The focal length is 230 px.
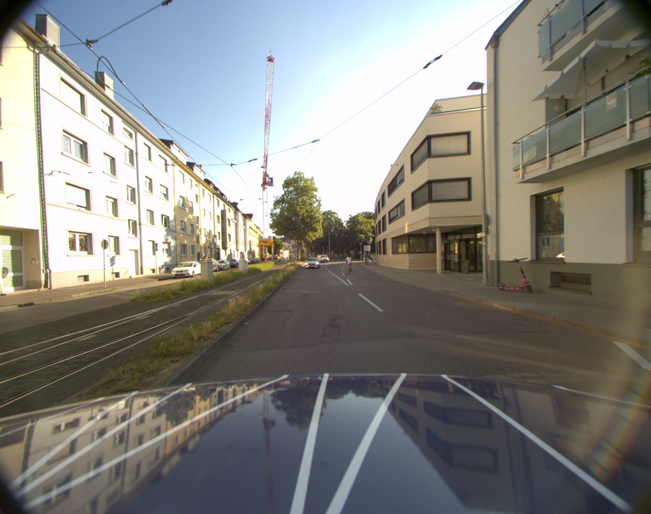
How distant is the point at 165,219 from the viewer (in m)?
25.2

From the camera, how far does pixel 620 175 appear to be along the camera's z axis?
5.75 meters

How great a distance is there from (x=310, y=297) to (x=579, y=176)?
9423 mm

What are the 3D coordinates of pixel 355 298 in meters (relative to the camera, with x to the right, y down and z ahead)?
(1.01, 1.36, 8.08)

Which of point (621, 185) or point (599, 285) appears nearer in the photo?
point (621, 185)

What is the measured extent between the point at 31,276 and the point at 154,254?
10.6m

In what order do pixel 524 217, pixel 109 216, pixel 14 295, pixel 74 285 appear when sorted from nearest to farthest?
pixel 524 217
pixel 14 295
pixel 74 285
pixel 109 216

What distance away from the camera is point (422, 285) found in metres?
11.2

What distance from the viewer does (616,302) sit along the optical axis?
19.3 ft

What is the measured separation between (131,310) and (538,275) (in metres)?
13.9

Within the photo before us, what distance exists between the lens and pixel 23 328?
20.1 feet

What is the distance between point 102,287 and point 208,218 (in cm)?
2621

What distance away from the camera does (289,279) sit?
17.2 m

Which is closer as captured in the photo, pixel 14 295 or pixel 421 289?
pixel 421 289

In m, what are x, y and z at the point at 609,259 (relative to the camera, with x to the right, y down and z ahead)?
(7.44, -0.01, 6.02)

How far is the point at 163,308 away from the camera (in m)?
8.02

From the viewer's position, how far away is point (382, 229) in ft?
103

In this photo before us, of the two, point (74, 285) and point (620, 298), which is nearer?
point (620, 298)

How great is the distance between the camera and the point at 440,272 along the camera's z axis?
52.3ft

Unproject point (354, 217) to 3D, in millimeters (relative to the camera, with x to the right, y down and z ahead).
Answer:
(8868, -13685, 74264)

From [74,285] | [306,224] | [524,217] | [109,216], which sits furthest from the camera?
[306,224]

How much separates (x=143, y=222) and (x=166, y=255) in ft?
16.5

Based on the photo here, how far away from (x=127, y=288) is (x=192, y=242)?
61.2 feet
